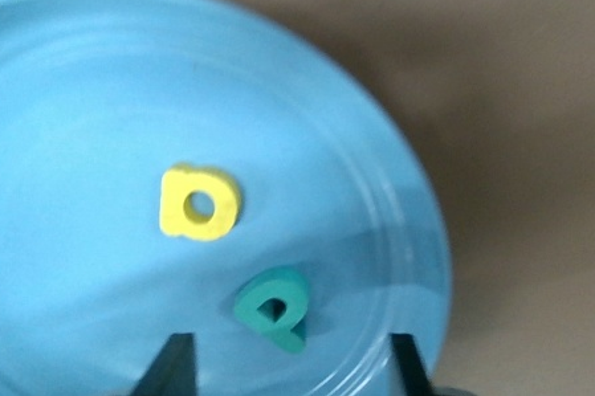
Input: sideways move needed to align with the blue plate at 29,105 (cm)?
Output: 8.0 left
